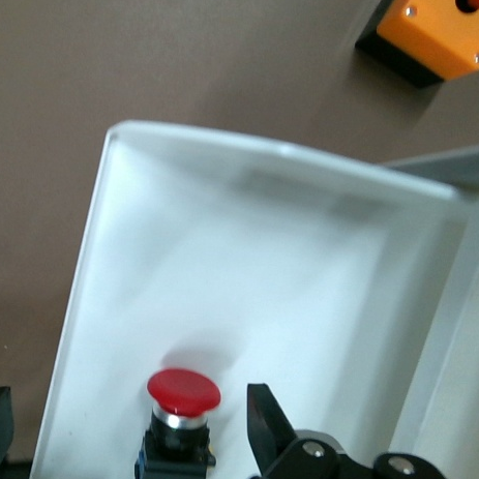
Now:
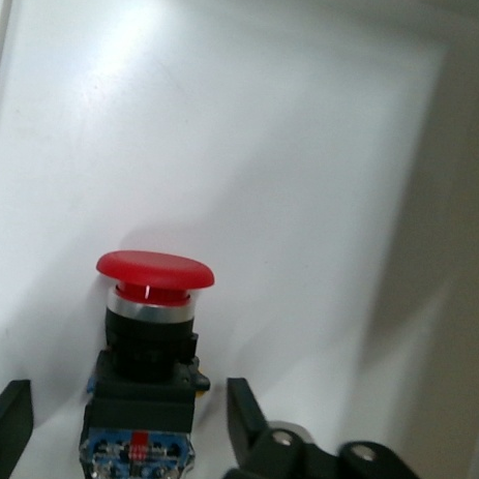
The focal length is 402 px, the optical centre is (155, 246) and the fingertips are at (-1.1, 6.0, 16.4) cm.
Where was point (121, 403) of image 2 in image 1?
[161, 474]
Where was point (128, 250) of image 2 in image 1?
[167, 371]
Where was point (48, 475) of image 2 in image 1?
out of view
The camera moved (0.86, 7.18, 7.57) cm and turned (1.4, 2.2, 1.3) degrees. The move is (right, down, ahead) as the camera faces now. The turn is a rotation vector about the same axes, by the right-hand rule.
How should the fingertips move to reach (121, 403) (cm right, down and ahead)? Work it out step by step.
Same point in image 1: (161, 474)
Lens distortion: small
Without the rotation = (161, 474) rotated by (-1.4, -2.2, -1.3) degrees = (151, 487)
Parallax in y = 487 − 403 = 84 px
Pixels from centre = 487 − 246 = 241 px
Depth = (focal length × move down − pixels from centre × move ahead) / parallax = (402 × 7.18 − 241 × 7.57) / 84 = (2886.36 − 1824.37) / 84 = 1061.99 / 84 = 12.6 cm
Right of the camera = (x − centre x) × depth / focal length = (121 − 155) × 12.6 / 402 = -1.1 cm
Down from the camera = (y − centre y) × depth / focal length = (403 − 246) × 12.6 / 402 = 4.9 cm
Offset = (right, down, depth) − fingertips = (-1.1, 4.9, 12.6) − (-1.1, 6.0, 16.4) = (0.0, -1.1, -3.8) cm
Is that point where the fingertips would close? maybe
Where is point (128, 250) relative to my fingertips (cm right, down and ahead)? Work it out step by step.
Same point in image 1: (167, 371)
Lens distortion: small
Without the rotation = (167, 371) rotated by (-1.4, -2.2, -1.3) degrees = (155, 382)
Parallax in y = 382 − 250 = 132 px
Pixels from centre = 382 − 246 = 136 px
Depth = (focal length × move down − pixels from centre × move ahead) / parallax = (402 × 7.18 − 136 × 7.57) / 132 = (2886.36 − 1029.52) / 132 = 1856.84 / 132 = 14.1 cm
Right of the camera = (x − centre x) × depth / focal length = (128 − 155) × 14.1 / 402 = -0.9 cm
Down from the camera = (y − centre y) × depth / focal length = (250 − 246) × 14.1 / 402 = 0.1 cm
Offset = (right, down, depth) − fingertips = (-0.9, 0.1, 14.1) − (-1.1, 6.0, 16.4) = (0.2, -5.9, -2.3) cm
Is that point where the fingertips would close? no
